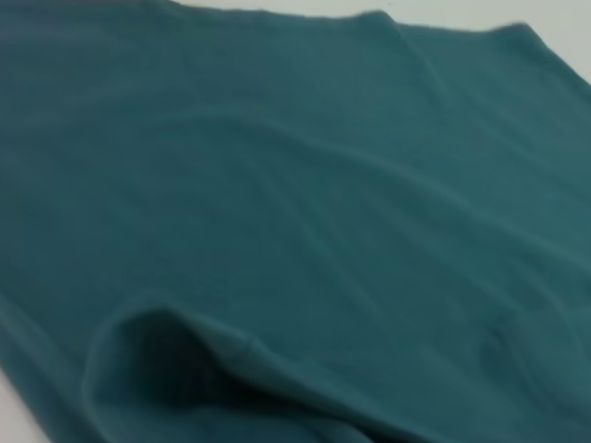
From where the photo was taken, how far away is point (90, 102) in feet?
1.304

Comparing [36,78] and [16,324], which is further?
[36,78]

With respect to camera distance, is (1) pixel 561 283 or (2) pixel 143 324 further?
(1) pixel 561 283

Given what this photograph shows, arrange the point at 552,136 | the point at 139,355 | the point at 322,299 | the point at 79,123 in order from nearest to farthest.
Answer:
the point at 139,355
the point at 322,299
the point at 79,123
the point at 552,136

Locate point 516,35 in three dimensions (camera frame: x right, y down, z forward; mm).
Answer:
(191, -161, 690)

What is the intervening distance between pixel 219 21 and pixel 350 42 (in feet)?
0.326

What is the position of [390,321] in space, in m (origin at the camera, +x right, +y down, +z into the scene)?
(0.039, 0.042, 0.326)

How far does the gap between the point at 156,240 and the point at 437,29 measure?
1.340 ft

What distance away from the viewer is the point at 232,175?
0.383 meters

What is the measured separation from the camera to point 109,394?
0.250 meters

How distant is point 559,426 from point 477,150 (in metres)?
0.217

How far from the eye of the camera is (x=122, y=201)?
13.29 inches

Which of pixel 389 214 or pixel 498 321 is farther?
pixel 389 214

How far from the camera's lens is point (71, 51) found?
1.428 ft

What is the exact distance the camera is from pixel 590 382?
333 mm

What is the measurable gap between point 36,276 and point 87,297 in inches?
0.79

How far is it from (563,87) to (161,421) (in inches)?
18.84

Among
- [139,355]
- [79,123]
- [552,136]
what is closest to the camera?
[139,355]

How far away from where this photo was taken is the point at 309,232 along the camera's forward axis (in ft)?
1.184

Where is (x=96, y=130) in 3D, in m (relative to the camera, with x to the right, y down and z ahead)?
(-0.095, -0.044, 0.379)

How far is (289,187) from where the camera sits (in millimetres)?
389

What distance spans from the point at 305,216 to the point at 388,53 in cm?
24.7

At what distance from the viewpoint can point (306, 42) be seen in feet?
1.802
